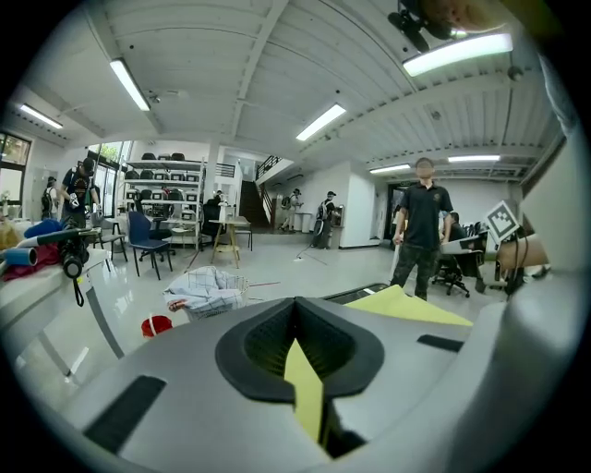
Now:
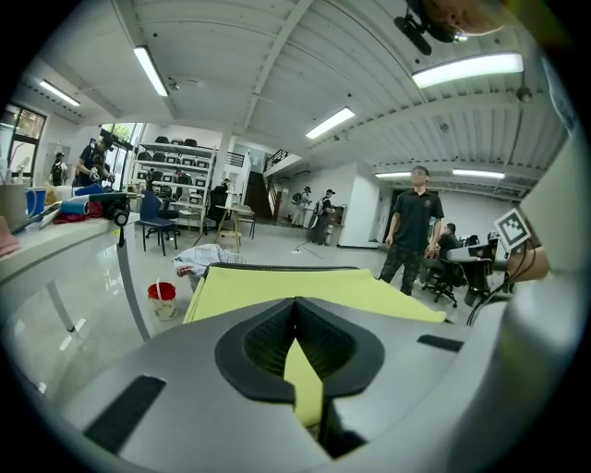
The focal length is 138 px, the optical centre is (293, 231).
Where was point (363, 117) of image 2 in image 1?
[353, 113]
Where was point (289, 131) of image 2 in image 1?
[278, 135]
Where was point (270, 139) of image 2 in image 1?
[259, 146]
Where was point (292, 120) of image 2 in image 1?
[280, 124]
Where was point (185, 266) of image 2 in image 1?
[177, 300]
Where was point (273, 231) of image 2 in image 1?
[272, 240]
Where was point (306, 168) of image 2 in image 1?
[298, 172]
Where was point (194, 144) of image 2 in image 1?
[182, 158]
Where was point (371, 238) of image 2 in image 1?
[372, 236]
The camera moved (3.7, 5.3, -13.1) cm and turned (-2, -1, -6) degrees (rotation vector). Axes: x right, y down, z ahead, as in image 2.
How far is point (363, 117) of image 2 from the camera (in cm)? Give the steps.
Match in image 1: (353, 113)
Lens distortion: too large to triangulate
Depth ≈ 194.1 cm
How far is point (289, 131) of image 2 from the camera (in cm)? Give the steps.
Match in image 1: (278, 135)
Lens distortion: too large to triangulate
Depth ≈ 302.4 cm
